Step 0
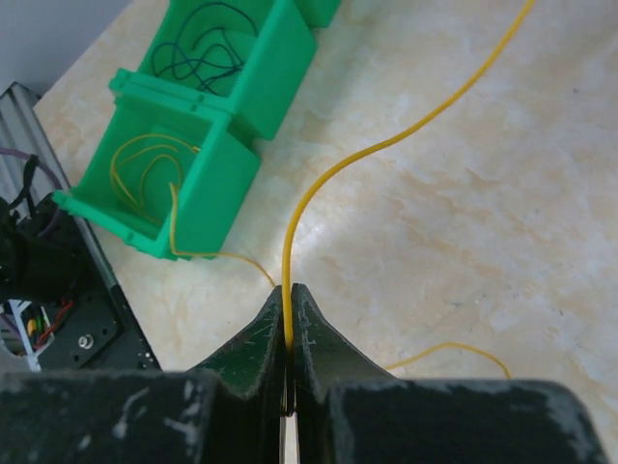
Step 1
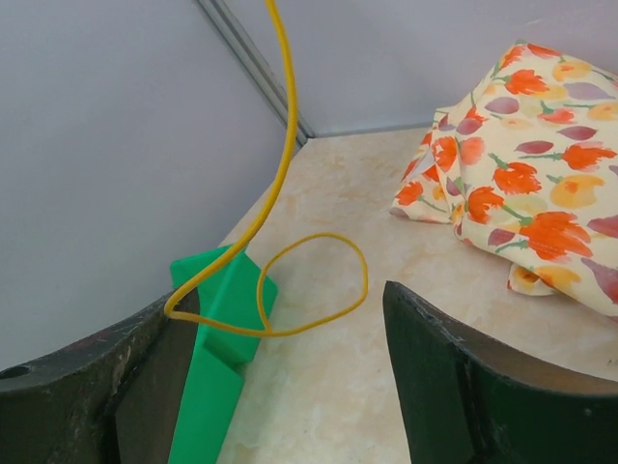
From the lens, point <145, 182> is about 26.0 inches away.
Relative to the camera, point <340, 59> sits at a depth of 25.0 inches.
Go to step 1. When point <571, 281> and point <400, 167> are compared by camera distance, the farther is point <400, 167>.
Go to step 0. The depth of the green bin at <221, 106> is 12.4 inches.
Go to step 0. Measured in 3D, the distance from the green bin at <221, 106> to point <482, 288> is 9.1 inches.
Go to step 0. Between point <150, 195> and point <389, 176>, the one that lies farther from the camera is point <150, 195>.
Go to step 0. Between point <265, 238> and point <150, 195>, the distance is 5.5 inches.
